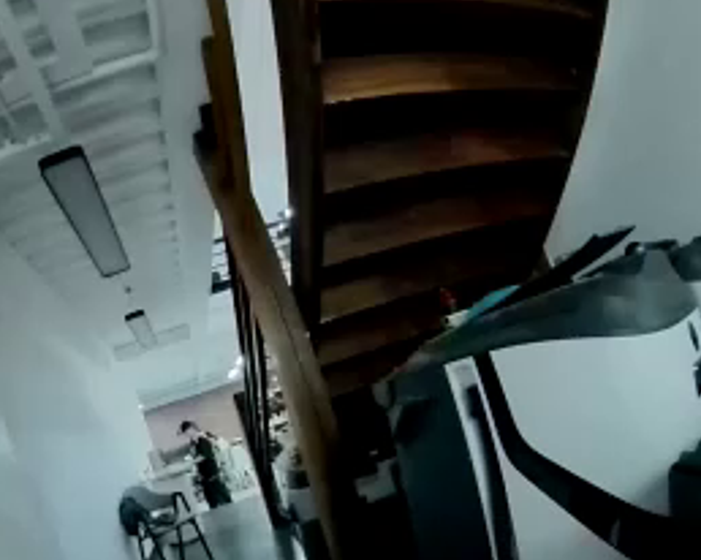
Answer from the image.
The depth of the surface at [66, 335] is 9 feet.
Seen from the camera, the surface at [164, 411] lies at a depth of 12 feet.
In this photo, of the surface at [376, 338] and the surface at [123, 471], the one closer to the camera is the surface at [376, 338].
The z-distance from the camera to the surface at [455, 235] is 6 feet.
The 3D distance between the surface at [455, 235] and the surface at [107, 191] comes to 6 feet.
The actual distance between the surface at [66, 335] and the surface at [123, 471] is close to 5 feet.
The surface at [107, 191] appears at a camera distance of 7 feet.
